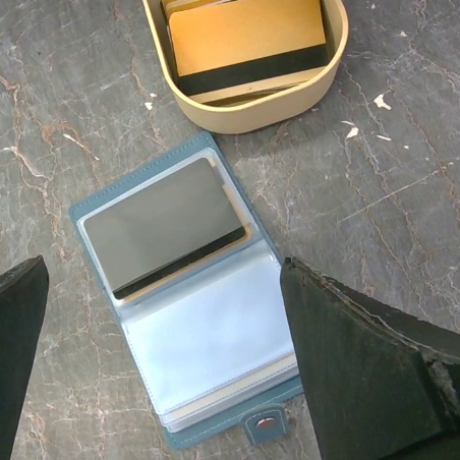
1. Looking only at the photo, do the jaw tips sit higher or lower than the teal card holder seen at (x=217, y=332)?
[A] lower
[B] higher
[B] higher
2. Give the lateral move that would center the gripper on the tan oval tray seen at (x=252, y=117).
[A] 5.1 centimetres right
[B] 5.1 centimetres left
[A] 5.1 centimetres right
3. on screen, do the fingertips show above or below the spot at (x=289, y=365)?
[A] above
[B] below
[A] above
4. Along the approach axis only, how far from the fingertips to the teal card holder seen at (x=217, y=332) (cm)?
2.1 centimetres
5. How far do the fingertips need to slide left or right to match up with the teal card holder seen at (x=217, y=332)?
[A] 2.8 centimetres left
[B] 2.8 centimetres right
[B] 2.8 centimetres right
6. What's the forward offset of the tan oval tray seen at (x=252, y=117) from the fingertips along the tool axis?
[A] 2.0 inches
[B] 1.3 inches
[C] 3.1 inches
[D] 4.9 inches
[D] 4.9 inches
